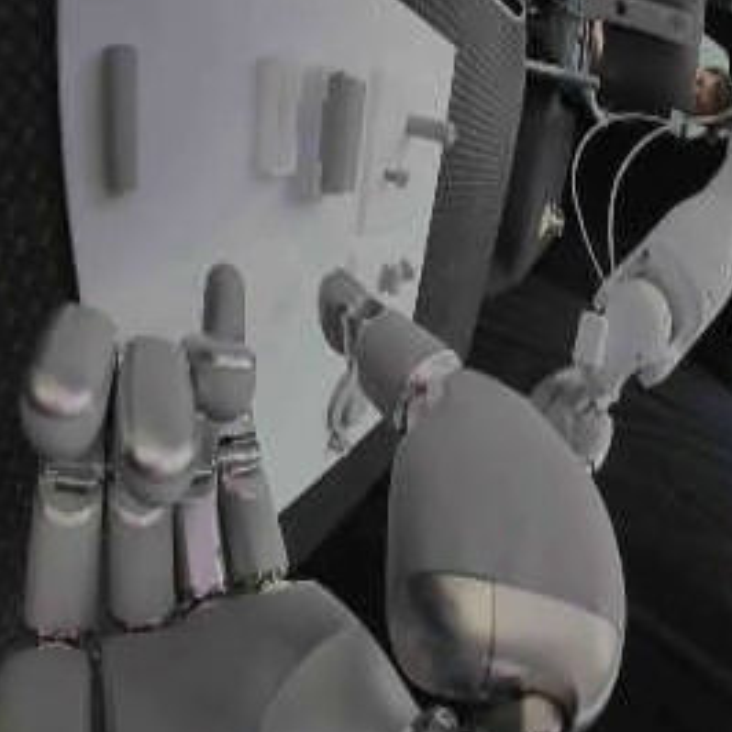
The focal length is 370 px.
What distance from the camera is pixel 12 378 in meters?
0.12

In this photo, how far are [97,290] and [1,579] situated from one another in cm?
15.0

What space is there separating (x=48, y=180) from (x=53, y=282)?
3.7cm

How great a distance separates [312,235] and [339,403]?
15.2 centimetres

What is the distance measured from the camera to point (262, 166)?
0.20m

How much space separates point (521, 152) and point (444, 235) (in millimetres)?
1087

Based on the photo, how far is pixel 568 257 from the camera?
265.0cm

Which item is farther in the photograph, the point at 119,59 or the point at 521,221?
the point at 521,221

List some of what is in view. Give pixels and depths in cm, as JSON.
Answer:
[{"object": "dark bar", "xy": [122, 116], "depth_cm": 11.2}]

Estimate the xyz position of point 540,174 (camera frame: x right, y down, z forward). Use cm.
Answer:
(72.8, -61.0, 137.0)

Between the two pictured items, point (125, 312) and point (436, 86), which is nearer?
point (125, 312)

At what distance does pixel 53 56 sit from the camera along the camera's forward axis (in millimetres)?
91

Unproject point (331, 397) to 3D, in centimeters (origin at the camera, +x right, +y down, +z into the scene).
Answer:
(-3.4, 2.5, 36.5)

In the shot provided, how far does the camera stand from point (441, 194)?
446mm

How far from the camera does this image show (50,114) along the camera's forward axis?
0.324ft

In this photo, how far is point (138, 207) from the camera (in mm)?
146

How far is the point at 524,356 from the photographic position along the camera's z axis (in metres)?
1.81

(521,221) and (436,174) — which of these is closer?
(436,174)
